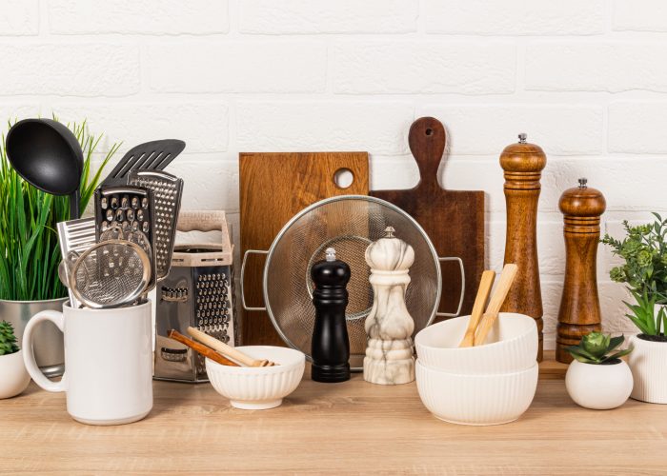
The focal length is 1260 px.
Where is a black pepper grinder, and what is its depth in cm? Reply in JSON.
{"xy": [330, 320], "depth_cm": 138.9}
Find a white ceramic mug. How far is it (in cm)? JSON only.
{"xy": [100, 362], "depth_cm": 124.9}
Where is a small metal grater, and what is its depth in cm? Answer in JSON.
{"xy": [194, 299], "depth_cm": 136.7}
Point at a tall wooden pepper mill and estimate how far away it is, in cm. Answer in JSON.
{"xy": [523, 227], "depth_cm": 144.9}
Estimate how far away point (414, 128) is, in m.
1.51
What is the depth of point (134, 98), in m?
1.52
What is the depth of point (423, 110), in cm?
152.7
